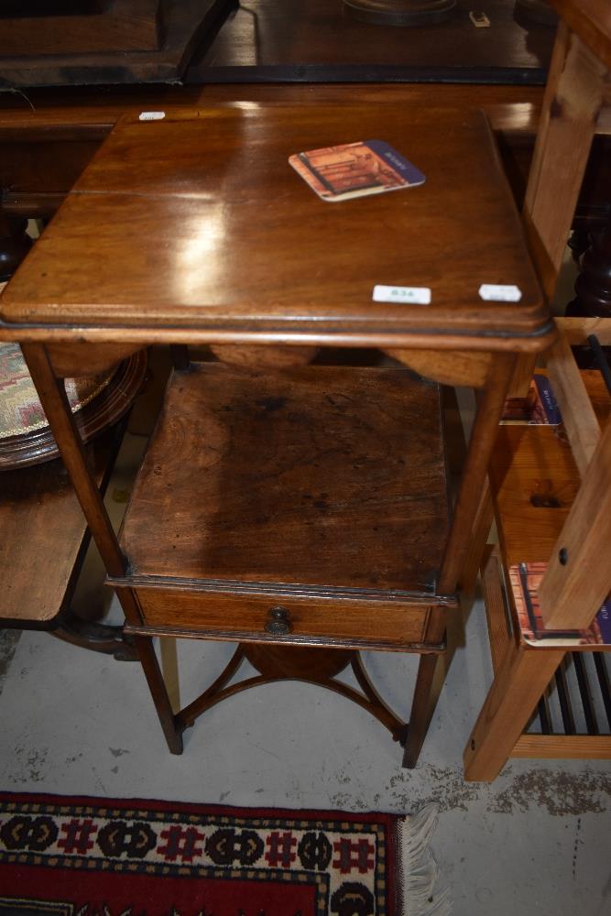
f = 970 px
From where the picture was taken, the printed coaster card near (354,169) is about 844 mm away.
The camera sees the carved wooden leg near (99,522) at a depth of 896 mm.
From the viewpoint of this photo, the white auction label near (402,294) is 717 mm away.
